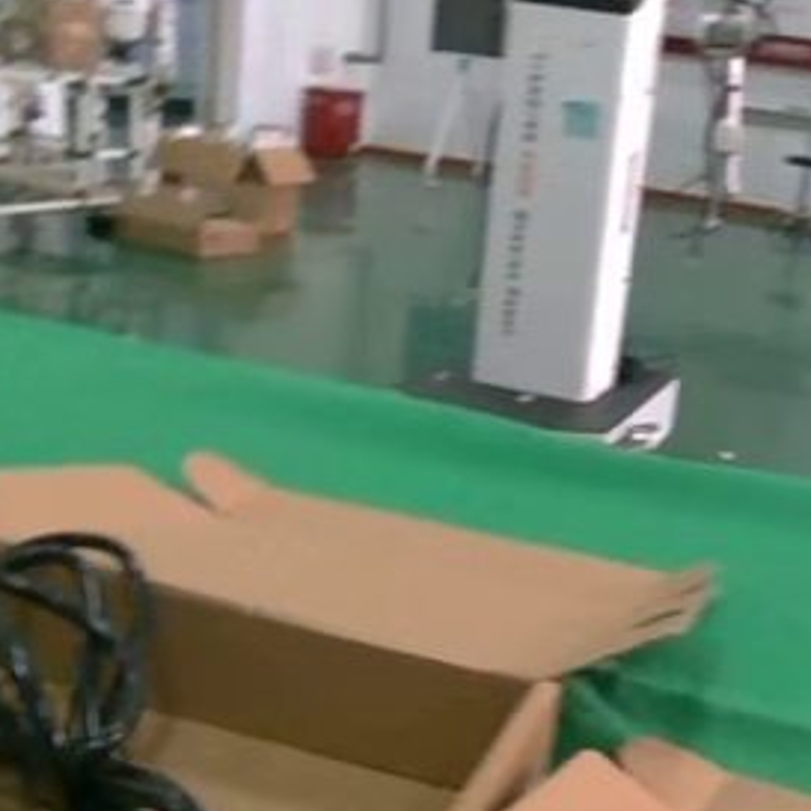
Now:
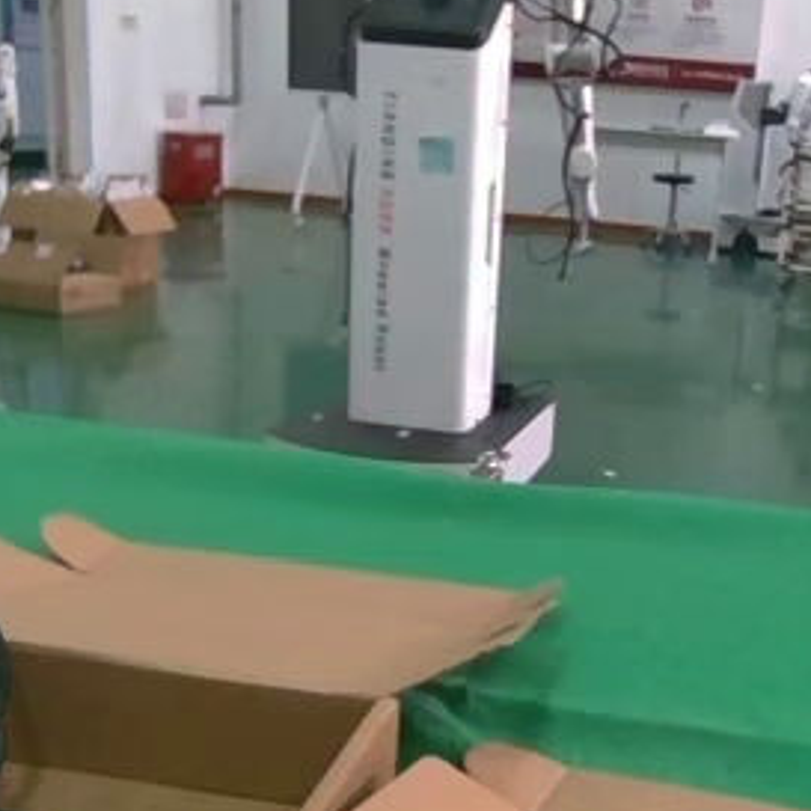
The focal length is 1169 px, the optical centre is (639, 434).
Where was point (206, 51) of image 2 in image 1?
[354, 10]
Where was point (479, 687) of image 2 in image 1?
[631, 674]
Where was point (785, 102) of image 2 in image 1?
out of view
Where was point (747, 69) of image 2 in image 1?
out of view
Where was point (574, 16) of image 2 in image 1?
out of view
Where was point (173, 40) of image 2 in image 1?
out of view
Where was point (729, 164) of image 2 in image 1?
out of view
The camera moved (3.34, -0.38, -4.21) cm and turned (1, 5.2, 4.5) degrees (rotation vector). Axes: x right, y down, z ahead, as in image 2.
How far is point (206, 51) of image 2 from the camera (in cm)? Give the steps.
Match in image 1: (354, 10)
Lens distortion: small
With the camera's turn undone = (354, 10) rotated by (-1, -5.2, -4.5) degrees = (208, 50)
Parallax in x = 208 - 206 = 2 px, too small to triangulate
Depth ≈ 693.3 cm
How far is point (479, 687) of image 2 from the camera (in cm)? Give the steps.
Match in image 1: (631, 674)
Lens distortion: small
With the camera's turn undone = (631, 674) rotated by (-1, -5.2, -4.5) degrees = (544, 700)
Parallax in x = 544 - 479 = 65 px
Pixels from centre = 544 - 639 = -95 px
Depth = (focal length · move right - pixels from centre · move ahead) / parallax = (1169 · 3.34 - (-95) · (-4.21)) / 65 = (3904.46 - 399.95) / 65 = 3504.51 / 65 = 53.9 cm
